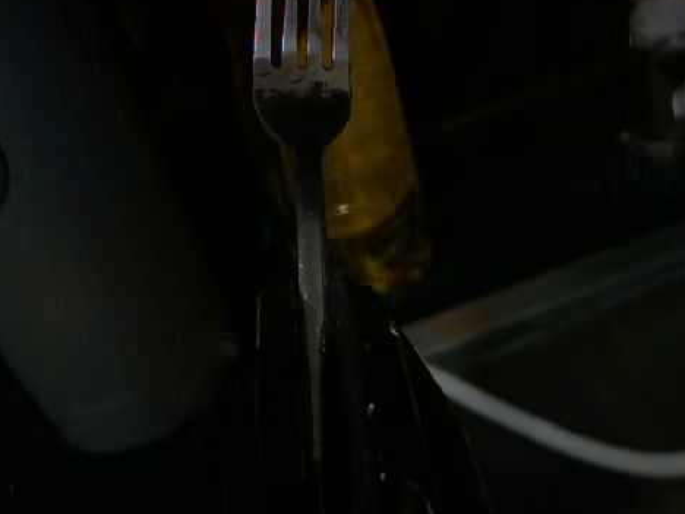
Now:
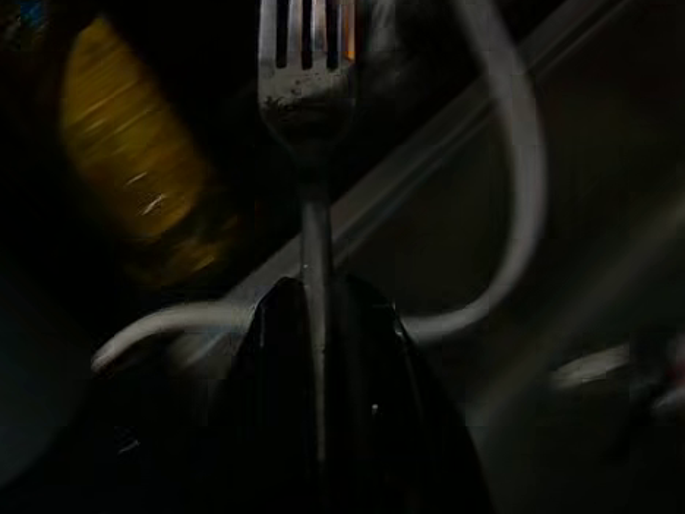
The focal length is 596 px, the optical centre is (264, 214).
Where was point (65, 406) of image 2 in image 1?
[195, 394]
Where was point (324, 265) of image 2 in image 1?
on the gripper
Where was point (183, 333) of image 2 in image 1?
hidden
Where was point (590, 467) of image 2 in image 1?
out of view
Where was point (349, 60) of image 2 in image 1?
moved
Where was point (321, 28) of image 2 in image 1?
moved
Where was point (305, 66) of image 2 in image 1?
moved
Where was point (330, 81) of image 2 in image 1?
moved
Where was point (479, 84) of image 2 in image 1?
out of view
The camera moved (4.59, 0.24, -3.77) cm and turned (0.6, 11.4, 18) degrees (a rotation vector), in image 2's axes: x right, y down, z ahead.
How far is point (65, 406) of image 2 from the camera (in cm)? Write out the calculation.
Same point in image 1: (195, 394)
Lens distortion: small
Corrected for the turn = (195, 394) rotated by (-0.6, -11.4, -18) degrees = (136, 439)
Shift in x = 136 − 65 = 71 px
Pixels from centre = 136 − 264 = -128 px
Depth = (focal length × move right − pixels from centre × move ahead) / shift = (596 × 4.59 − (-128) × (-3.77)) / 71 = (2735.64 − 482.56) / 71 = 2253.08 / 71 = 31.7 cm
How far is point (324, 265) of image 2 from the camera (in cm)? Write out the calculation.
Same point in image 1: it moves with the camera, so can't triangulate
Estimated depth ≈ 10.1 cm
